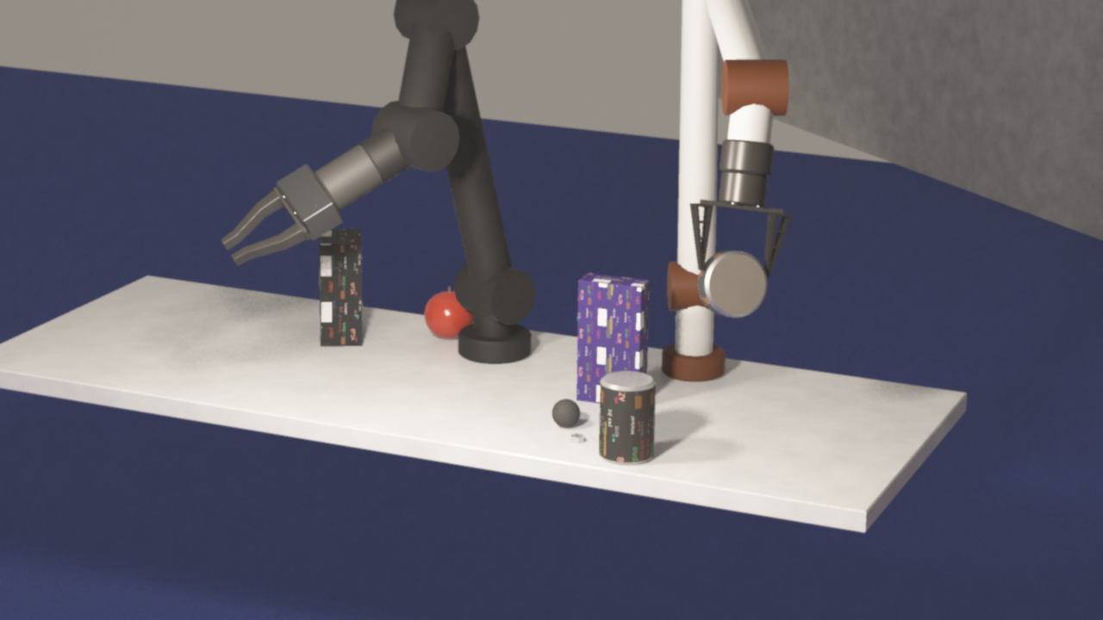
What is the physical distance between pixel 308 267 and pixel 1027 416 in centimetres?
209.9

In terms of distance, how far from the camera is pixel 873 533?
16.223ft

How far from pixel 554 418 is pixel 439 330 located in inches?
16.56

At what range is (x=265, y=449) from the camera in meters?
5.36

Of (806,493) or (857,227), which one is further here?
(857,227)

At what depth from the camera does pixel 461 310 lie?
12.348 feet

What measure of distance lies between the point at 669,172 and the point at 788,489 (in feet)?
15.34

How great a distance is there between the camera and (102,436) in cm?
542.6

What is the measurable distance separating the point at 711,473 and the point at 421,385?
0.53m

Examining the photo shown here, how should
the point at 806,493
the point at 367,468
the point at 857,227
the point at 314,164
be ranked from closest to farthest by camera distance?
the point at 806,493
the point at 367,468
the point at 857,227
the point at 314,164

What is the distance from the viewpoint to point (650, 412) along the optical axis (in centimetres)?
326.9

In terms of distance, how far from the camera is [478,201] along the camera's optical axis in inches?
141.87

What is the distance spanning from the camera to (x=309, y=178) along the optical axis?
339.0 cm

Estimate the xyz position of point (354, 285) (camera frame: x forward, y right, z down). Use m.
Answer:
(3.726, -0.298, -0.037)

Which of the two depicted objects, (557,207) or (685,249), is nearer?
(685,249)

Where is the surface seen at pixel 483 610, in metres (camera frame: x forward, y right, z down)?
(4.555, -0.125, 0.557)

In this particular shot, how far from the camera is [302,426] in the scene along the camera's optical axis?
343.8 cm
